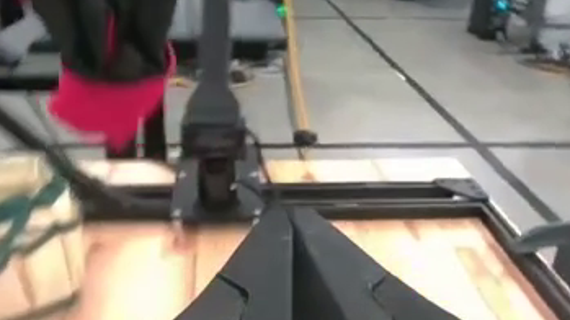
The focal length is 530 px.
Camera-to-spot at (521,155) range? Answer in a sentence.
The photo places the spot at (521,155) at a depth of 297 cm.
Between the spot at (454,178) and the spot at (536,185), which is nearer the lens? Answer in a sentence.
The nearer to the camera, of the spot at (536,185) and the spot at (454,178), is the spot at (454,178).
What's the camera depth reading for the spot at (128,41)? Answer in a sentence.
The depth of the spot at (128,41) is 28 cm.
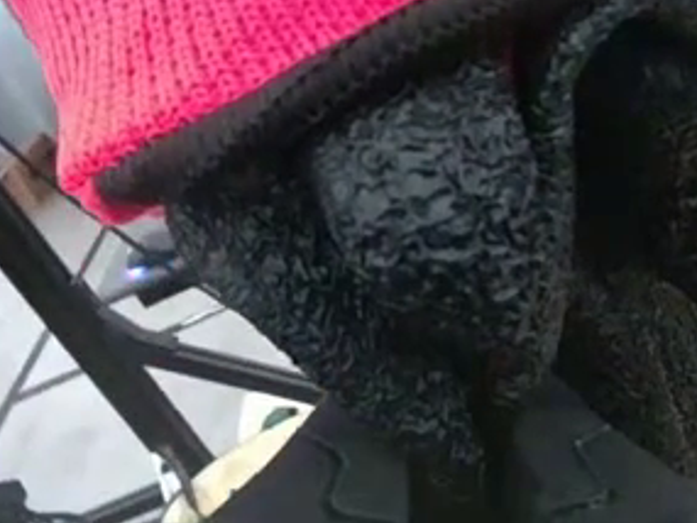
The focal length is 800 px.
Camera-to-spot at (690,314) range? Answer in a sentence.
The photo places the spot at (690,314) at a depth of 10 cm.
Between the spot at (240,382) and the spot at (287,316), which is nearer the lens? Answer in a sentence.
The nearer to the camera, of the spot at (287,316) and the spot at (240,382), is the spot at (287,316).
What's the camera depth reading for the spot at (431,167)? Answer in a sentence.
The depth of the spot at (431,167) is 7 cm.
